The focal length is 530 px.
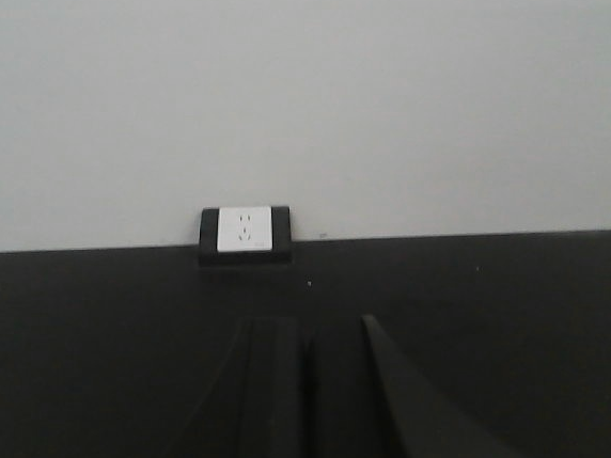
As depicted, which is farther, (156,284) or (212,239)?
(212,239)

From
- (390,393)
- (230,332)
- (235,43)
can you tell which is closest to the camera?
(390,393)

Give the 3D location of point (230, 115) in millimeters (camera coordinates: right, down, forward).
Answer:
(-117, -176, 817)

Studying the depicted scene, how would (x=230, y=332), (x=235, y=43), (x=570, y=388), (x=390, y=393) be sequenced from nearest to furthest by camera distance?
1. (x=390, y=393)
2. (x=570, y=388)
3. (x=230, y=332)
4. (x=235, y=43)

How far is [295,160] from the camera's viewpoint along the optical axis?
853 millimetres

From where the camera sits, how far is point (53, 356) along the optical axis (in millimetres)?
634

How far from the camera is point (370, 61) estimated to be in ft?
2.611

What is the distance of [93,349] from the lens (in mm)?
644

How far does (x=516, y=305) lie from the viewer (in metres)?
0.714

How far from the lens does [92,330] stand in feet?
2.225

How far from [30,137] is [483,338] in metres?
0.712

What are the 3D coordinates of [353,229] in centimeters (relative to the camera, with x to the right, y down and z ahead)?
(8.2, 0.0, 91.0)

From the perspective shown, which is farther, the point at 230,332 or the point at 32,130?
the point at 32,130

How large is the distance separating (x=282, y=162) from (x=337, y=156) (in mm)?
89

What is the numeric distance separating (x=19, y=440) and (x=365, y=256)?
52.4 centimetres

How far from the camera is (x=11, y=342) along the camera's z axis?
65.9cm

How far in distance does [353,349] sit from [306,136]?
0.751m

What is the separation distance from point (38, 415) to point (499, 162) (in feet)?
2.424

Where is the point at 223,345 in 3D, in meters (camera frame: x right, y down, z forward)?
(-0.099, 0.141, 0.646)

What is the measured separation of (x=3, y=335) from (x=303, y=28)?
57.9cm

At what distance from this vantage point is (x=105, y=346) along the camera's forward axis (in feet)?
2.127

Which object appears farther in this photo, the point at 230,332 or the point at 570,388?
the point at 230,332

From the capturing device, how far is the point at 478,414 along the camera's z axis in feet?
1.754
